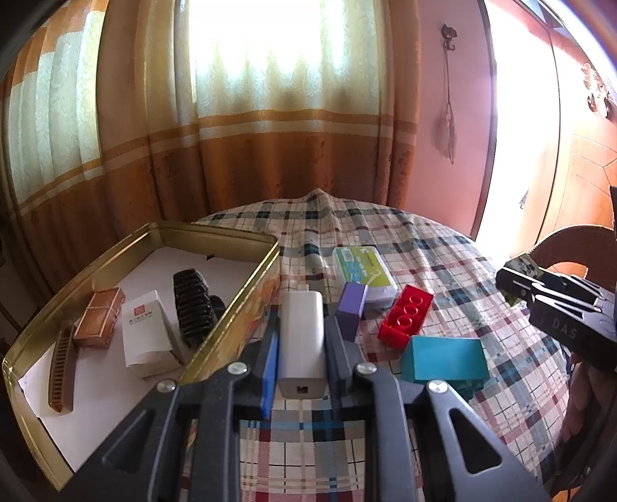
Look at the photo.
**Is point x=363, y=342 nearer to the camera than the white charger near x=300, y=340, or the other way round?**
The white charger near x=300, y=340 is nearer.

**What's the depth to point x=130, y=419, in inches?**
The camera is 1.8 inches from point x=130, y=419.

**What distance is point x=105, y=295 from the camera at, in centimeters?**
Maybe 18.8 centimeters.

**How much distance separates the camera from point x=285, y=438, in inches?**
4.8 inches, roughly.

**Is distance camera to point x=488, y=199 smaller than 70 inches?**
yes

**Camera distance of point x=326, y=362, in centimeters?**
Maybe 9.4 centimeters.

